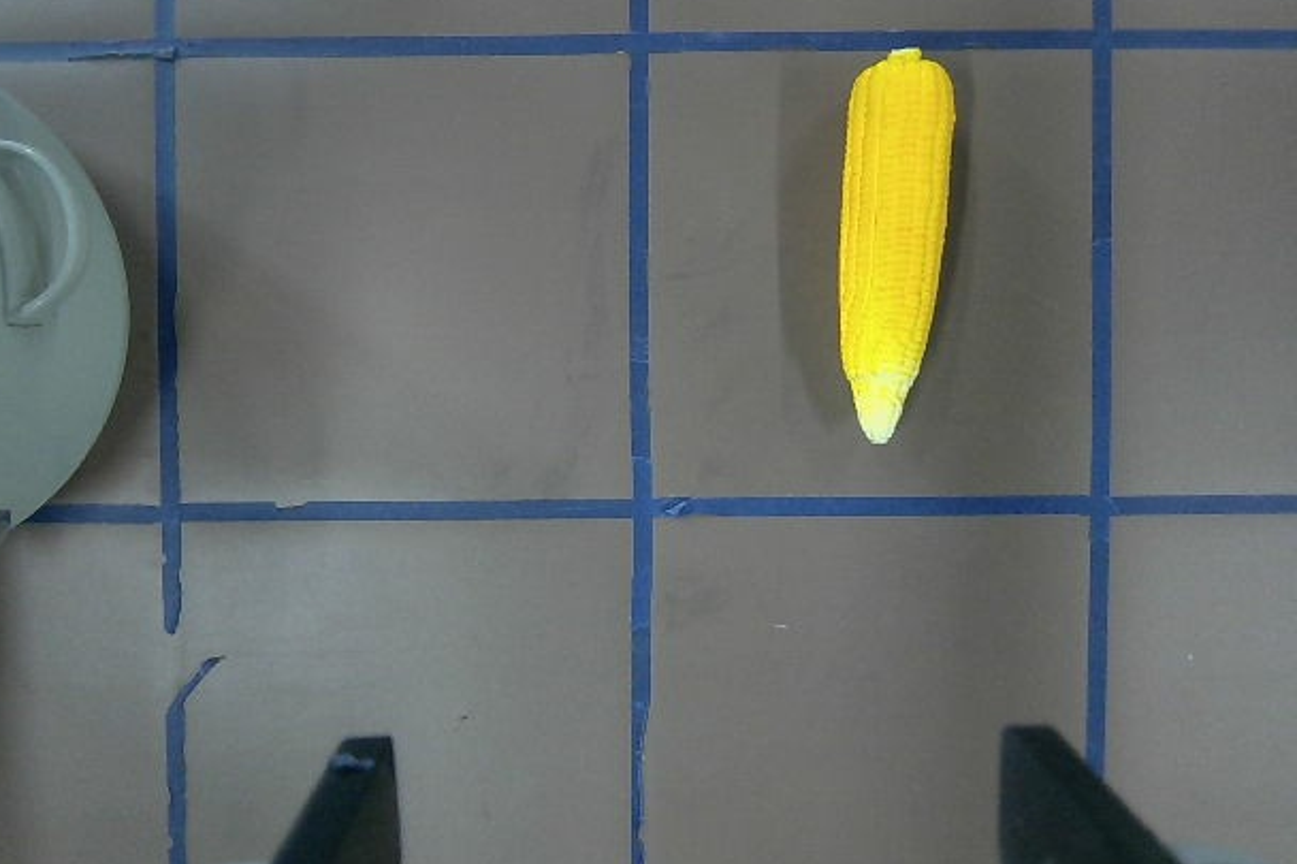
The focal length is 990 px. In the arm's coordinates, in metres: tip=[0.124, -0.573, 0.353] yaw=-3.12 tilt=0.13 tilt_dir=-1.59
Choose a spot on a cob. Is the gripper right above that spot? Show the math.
Cob: at (901, 112)
Going straight down, the gripper lands at: (646, 527)
Error right in the image ≈ 0.122 m
Error up in the image ≈ 0.195 m
Image right, in the arm's axes = (cos(yaw), sin(yaw)) = (cos(-3.12), sin(-3.12)) = (-1.000, -0.022)
Image up, in the arm's axes = (-sin(yaw), cos(yaw)) = (0.022, -1.000)
Move = error right · image right + error up · image up = 0.122 · (-1.000, -0.022) + 0.195 · (0.022, -1.000) = (-0.118, -0.198) m
Target = tip + move = (0.124, -0.573) + (-0.118, -0.198) = (0.006, -0.771) m
Length of the move = √((-0.118)² + (-0.198)²) = 0.230 m
Lined up (within 0.02 m)? 0.230 ≥ 0.02, so no
